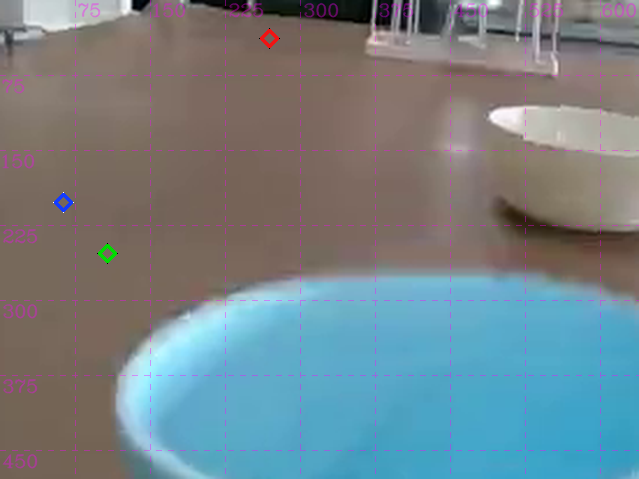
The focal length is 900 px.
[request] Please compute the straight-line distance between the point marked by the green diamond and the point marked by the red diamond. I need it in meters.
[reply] 0.76 m
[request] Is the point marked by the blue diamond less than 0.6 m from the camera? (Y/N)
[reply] Y
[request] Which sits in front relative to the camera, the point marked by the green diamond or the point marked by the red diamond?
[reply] The point marked by the green diamond
